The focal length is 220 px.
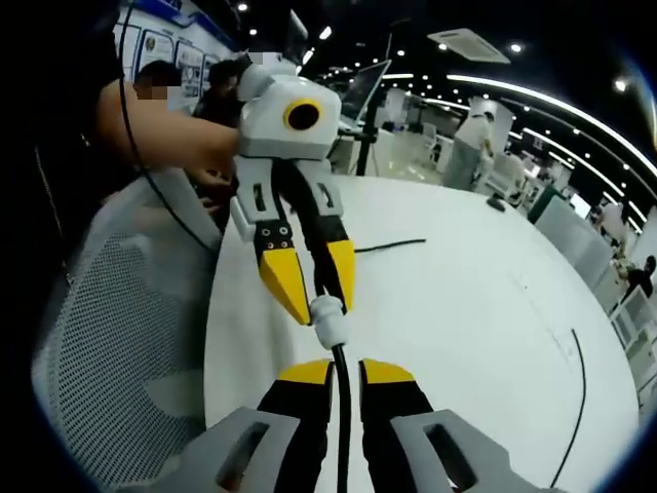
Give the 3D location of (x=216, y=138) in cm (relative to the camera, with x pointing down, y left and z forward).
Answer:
(-12.7, 13.0, 18.4)

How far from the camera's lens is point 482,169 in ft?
8.677

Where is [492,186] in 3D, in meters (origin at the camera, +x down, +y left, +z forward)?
(-0.998, -2.254, 2.440)

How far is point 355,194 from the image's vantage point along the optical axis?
53.4 cm

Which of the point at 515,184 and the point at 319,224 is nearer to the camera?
the point at 319,224

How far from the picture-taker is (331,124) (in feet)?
0.481

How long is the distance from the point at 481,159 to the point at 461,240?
3263 mm

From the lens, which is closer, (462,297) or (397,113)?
(462,297)

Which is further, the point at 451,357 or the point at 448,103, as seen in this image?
the point at 448,103

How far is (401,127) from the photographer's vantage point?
15.121 ft

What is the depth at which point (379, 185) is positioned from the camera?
0.615 metres

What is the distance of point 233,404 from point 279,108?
0.820 feet

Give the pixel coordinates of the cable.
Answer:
(344,411)

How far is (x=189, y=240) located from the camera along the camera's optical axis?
0.260m

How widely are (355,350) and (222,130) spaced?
11.23 inches

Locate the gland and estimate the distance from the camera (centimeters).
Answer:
(327, 321), 12.0 centimeters

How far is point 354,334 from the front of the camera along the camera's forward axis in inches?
9.41

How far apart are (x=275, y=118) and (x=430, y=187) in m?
0.706

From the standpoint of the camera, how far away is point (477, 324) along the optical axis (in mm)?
265
